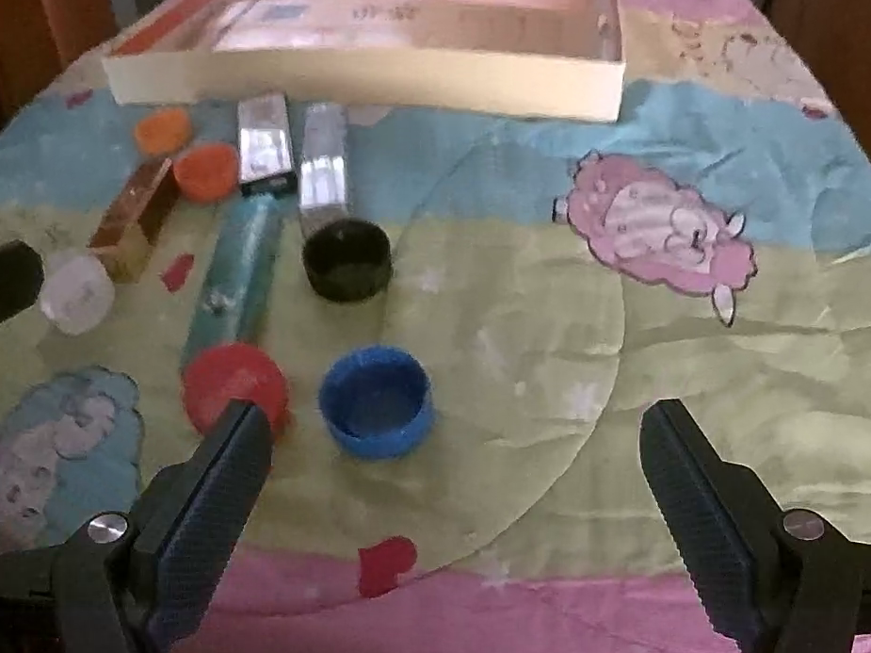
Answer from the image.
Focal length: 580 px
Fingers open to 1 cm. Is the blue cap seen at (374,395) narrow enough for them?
no

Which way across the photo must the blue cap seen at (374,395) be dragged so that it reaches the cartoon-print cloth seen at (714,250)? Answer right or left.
right

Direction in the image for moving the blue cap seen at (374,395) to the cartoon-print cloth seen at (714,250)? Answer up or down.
up

